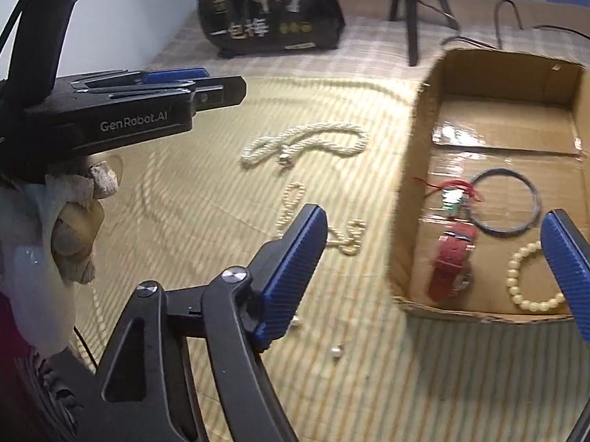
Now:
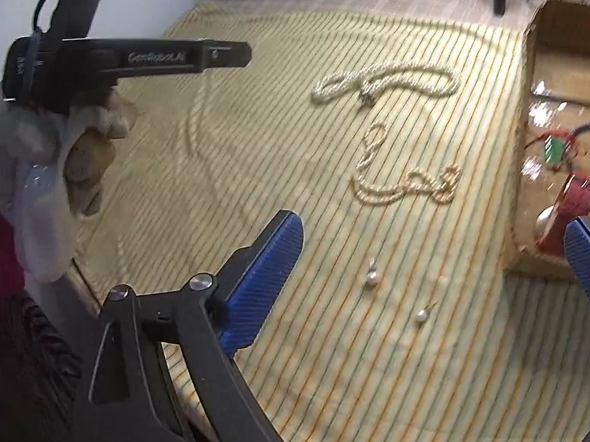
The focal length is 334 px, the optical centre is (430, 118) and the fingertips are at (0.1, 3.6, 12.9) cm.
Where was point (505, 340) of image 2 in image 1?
[411, 372]
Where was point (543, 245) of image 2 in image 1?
[430, 293]
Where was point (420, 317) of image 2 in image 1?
[335, 353]
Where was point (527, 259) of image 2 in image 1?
[413, 308]
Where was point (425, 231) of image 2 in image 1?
[335, 279]
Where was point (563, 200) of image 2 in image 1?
[439, 254]
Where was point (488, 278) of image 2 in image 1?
[392, 318]
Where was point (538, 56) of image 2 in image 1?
[443, 105]
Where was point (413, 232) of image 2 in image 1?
[326, 280]
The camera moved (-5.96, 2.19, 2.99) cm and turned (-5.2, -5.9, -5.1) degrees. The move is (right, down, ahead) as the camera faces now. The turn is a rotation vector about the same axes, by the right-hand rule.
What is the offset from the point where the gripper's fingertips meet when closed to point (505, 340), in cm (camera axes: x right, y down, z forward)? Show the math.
In image 1: (411, 372)
Lens distortion: too large to triangulate
Estimated depth: about 18.4 cm
Right of the camera: about 5.0 cm
Down from the camera: about 14.9 cm
From the fingertips = (right, down, depth) - fingertips = (5.0, 14.9, 18.4) - (0.1, 3.6, 12.9) = (4.9, 11.3, 5.5) cm
Between the fingers? no
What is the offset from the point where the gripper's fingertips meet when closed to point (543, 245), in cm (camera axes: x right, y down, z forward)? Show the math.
In image 1: (430, 293)
Lens distortion: too large to triangulate
Estimated depth: about 18.6 cm
Right of the camera: about 6.9 cm
Down from the camera: about 7.8 cm
From the fingertips = (right, down, depth) - fingertips = (6.9, 7.8, 18.6) - (0.1, 3.6, 12.9) = (6.8, 4.2, 5.7) cm
Between the fingers? no
